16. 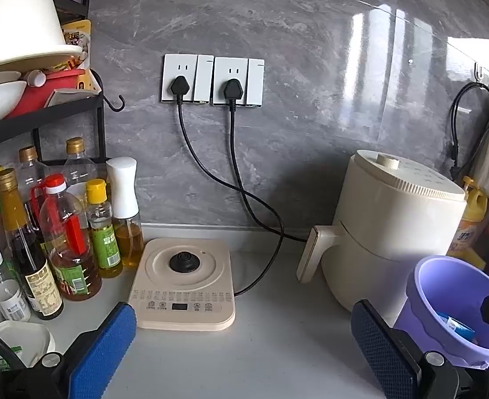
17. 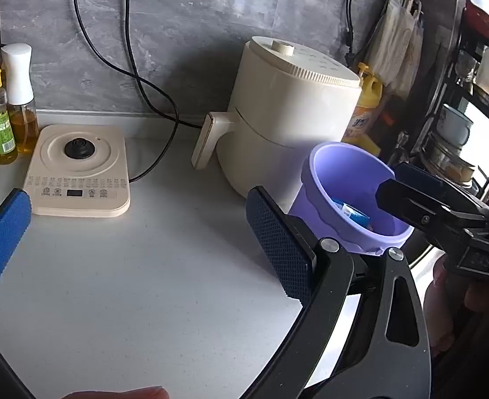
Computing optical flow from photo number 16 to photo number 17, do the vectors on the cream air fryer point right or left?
Left
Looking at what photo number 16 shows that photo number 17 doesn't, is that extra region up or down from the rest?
Up
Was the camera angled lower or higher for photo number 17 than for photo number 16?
Lower
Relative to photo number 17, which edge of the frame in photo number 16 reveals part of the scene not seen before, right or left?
Left
